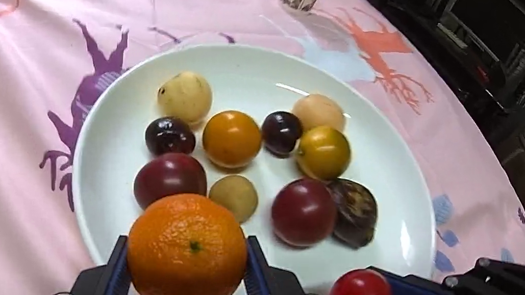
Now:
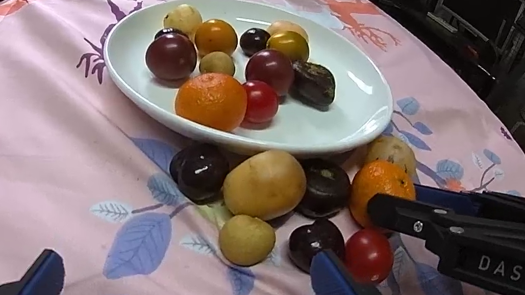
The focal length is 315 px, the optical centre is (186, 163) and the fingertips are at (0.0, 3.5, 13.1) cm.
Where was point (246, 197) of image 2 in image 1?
out of view
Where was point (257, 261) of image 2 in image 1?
out of view
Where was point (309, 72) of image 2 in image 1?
[353, 213]
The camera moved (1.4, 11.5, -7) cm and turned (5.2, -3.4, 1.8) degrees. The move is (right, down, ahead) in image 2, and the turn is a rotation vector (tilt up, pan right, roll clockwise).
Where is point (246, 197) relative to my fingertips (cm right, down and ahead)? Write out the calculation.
Same point in image 1: out of view, so can't triangulate
Depth: about 15.7 cm
Right of the camera = (x - centre x) * depth / focal length = (246 - 186) * 15.7 / 315 = 3.0 cm
Down from the camera = (y - centre y) * depth / focal length = (197 - 163) * 15.7 / 315 = 1.7 cm
From the fingertips = (right, down, depth) - fingertips = (3.0, 1.7, 15.7) - (0.0, 3.5, 13.1) = (3.0, -1.8, 2.6) cm
Between the fingers? no
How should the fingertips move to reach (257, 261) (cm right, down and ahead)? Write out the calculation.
Same point in image 1: out of view, so can't triangulate
Depth: about 15.2 cm
Right of the camera: about 3.7 cm
Down from the camera: about 5.0 cm
From the fingertips = (right, down, depth) - fingertips = (3.7, 5.0, 15.2) - (0.0, 3.5, 13.1) = (3.7, 1.5, 2.1) cm
Between the fingers? no
